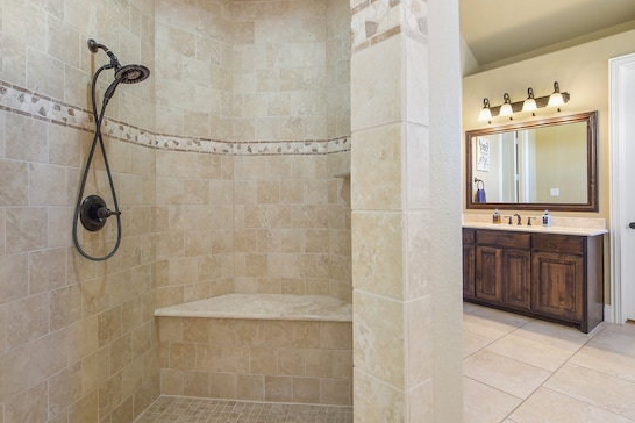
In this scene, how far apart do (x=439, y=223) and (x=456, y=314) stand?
262 millimetres

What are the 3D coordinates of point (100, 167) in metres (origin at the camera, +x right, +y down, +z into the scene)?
(-1.15, -0.24, 1.71)

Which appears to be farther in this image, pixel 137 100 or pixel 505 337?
pixel 505 337

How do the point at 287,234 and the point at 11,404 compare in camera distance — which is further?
the point at 287,234

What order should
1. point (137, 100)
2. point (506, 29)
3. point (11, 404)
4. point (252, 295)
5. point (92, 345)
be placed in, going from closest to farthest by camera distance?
point (11, 404), point (92, 345), point (137, 100), point (252, 295), point (506, 29)

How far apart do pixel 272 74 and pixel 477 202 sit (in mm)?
2797

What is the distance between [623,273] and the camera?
277 centimetres

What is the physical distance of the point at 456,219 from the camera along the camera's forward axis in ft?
2.80

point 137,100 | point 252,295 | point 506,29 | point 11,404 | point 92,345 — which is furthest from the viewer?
point 506,29

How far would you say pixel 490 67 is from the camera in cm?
376

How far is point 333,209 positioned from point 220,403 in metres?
1.46

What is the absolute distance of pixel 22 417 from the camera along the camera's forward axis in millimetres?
1354

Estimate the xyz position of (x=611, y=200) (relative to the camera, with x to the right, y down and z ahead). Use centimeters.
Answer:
(269, -10, 279)

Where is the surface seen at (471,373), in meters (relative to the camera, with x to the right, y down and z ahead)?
(1.03, 1.07, 2.11)

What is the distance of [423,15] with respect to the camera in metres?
0.72

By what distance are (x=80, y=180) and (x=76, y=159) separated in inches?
4.1

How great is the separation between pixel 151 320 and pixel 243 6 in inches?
95.2

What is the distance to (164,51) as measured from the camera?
220 cm

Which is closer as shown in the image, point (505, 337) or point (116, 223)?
point (116, 223)

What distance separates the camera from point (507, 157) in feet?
11.4

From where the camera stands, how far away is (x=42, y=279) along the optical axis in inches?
56.0

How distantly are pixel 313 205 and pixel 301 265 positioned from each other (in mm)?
482

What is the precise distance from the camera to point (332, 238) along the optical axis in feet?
7.97
